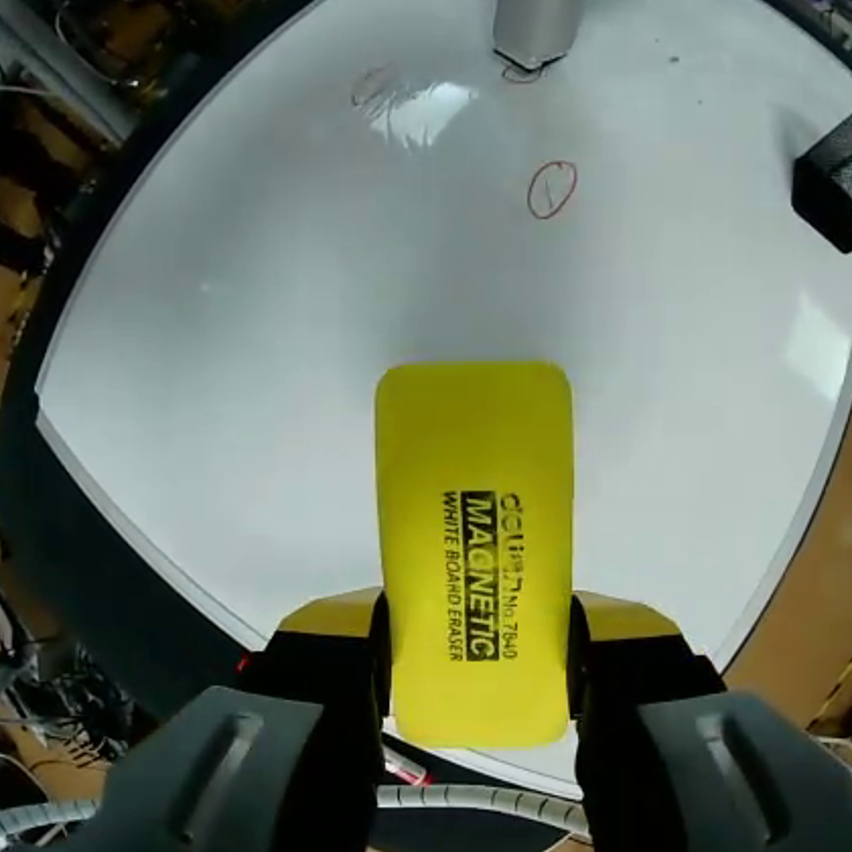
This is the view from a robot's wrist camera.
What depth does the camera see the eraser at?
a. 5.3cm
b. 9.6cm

b

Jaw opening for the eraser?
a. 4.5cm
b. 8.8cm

a

